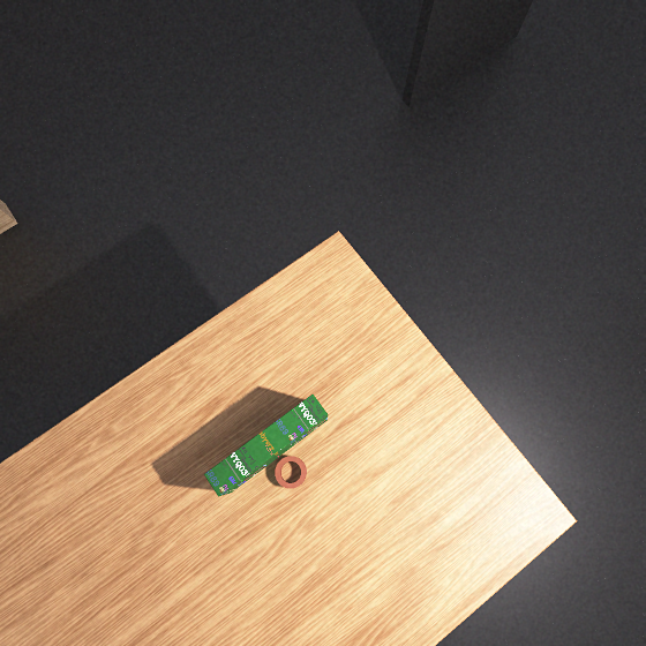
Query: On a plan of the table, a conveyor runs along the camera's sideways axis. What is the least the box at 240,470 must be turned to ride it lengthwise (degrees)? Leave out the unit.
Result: 37
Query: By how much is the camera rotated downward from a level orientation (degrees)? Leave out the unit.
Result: 75
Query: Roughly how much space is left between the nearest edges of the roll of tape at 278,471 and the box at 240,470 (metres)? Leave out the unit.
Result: 0.006
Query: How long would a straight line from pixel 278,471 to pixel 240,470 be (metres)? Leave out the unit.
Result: 0.095
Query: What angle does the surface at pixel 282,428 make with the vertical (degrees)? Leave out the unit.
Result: 90
